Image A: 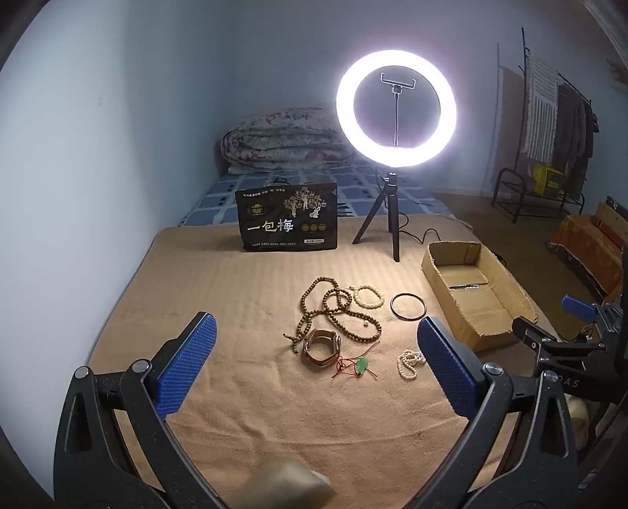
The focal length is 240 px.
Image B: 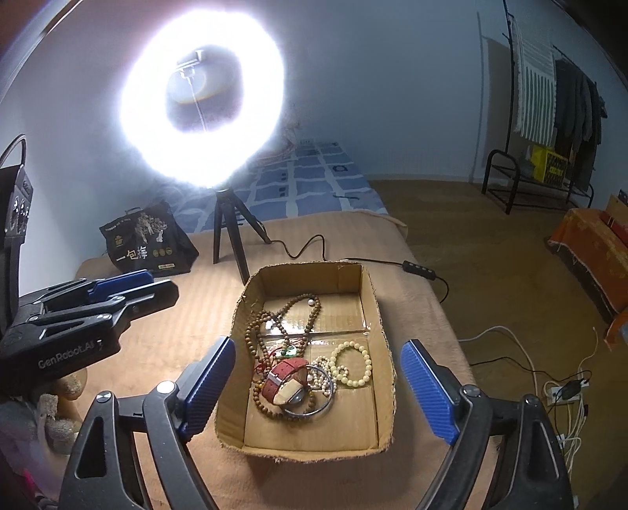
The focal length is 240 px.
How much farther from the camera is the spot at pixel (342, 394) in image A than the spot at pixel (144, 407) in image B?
0.234 m.

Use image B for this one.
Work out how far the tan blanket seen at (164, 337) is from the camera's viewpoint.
0.350 m.

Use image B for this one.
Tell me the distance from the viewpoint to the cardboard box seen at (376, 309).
0.290 m.

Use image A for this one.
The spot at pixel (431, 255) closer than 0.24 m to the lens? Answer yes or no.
No.

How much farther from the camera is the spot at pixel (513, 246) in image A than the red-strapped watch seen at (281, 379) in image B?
0.963 m.

